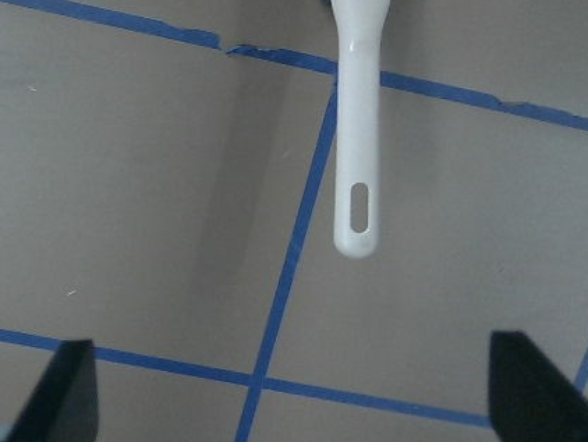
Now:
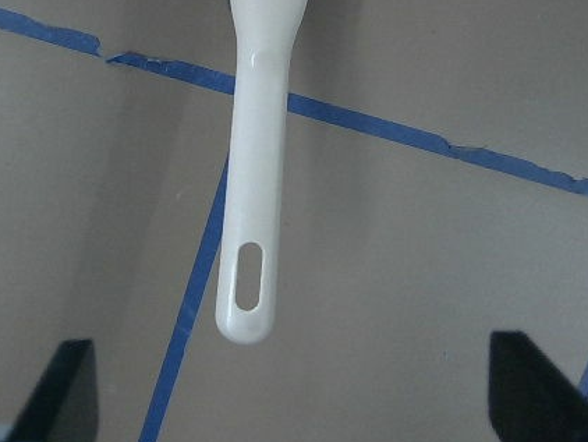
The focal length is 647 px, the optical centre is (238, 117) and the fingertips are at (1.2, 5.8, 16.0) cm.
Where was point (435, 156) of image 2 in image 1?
[488, 111]
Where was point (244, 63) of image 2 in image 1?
[345, 50]
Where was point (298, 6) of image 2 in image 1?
[385, 1]
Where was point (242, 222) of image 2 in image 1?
[351, 168]
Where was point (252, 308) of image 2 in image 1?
[364, 231]
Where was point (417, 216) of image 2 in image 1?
[476, 160]
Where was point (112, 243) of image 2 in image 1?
[234, 195]
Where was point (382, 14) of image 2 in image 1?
[443, 0]
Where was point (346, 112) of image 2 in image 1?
[415, 80]
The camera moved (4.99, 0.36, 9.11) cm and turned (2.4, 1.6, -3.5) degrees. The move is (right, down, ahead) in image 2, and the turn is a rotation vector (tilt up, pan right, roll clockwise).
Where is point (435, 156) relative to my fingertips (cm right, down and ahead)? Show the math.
Match in image 1: (488, 111)
Lens distortion: small
Corrected for the turn = (488, 111) rotated by (-2.4, -1.6, 3.5) degrees = (467, 153)
Disparity in x = 467 − 435 = 32 px
Pixels from centre = 467 − 238 = 229 px
Depth = (focal length × move right − pixels from centre × move ahead) / disparity = (647 × 4.99 − 229 × 9.11) / 32 = (3228.53 − 2086.19) / 32 = 1142.34 / 32 = 35.7 cm
Right of the camera = (x − centre x) × depth / focal length = (435 − 238) × 35.7 / 647 = 10.9 cm
Down from the camera = (y − centre y) × depth / focal length = (156 − 117) × 35.7 / 647 = 2.2 cm
Offset = (right, down, depth) − fingertips = (10.9, 2.2, 35.7) − (1.2, 5.8, 16.0) = (9.7, -3.6, 19.7) cm
Between the fingers? no
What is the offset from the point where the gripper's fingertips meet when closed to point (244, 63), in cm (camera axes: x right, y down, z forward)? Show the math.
Match in image 1: (345, 50)
Lens distortion: small
Corrected for the turn = (345, 50) rotated by (-2.4, -1.6, 3.5) degrees = (329, 84)
Disparity in x = 329 − 244 = 85 px
Pixels from centre = 329 − 238 = 91 px
Depth = (focal length × move right − pixels from centre × move ahead) / disparity = (647 × 4.99 − 91 × 9.11) / 85 = (3228.53 − 829.01) / 85 = 2399.52 / 85 = 28.2 cm
Right of the camera = (x − centre x) × depth / focal length = (244 − 238) × 28.2 / 647 = 0.3 cm
Down from the camera = (y − centre y) × depth / focal length = (63 − 117) × 28.2 / 647 = -2.4 cm
Offset = (right, down, depth) − fingertips = (0.3, -2.4, 28.2) − (1.2, 5.8, 16.0) = (-0.9, -8.2, 12.2) cm
Between the fingers? no
